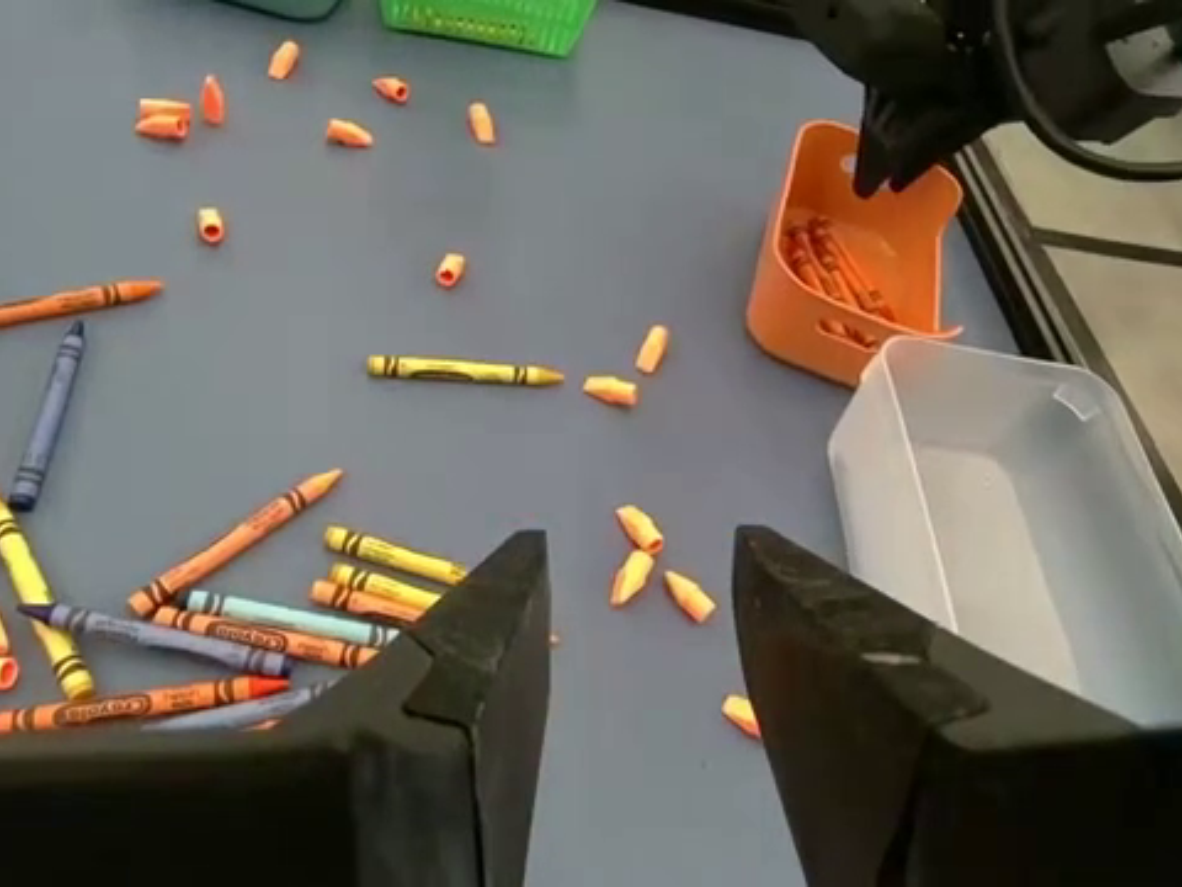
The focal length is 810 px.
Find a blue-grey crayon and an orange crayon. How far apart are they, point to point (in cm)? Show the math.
Blue-grey crayon: at (75, 343), depth ~ 33.7 cm
Orange crayon: at (309, 491), depth ~ 32.5 cm
Difference across the image ~ 12.0 cm
Depth difference = 33.7 - 32.5 = 1.2 cm
Total distance = sqrt(difference across the image**2 + depth difference**2) = sqrt(12.0**2 + 1.2**2) = 12.1 cm
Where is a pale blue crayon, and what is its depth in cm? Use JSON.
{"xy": [348, 629], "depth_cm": 29.7}
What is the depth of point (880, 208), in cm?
49.5
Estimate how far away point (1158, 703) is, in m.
0.332
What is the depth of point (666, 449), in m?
0.385
